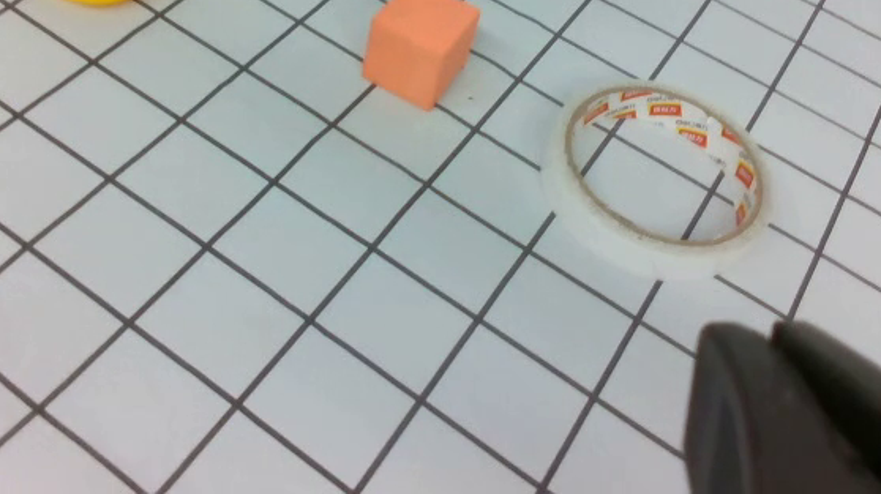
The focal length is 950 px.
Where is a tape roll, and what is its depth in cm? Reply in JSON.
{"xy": [657, 180], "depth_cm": 42.0}
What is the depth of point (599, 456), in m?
0.336
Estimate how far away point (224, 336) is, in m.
0.342
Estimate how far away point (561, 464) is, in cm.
33.2
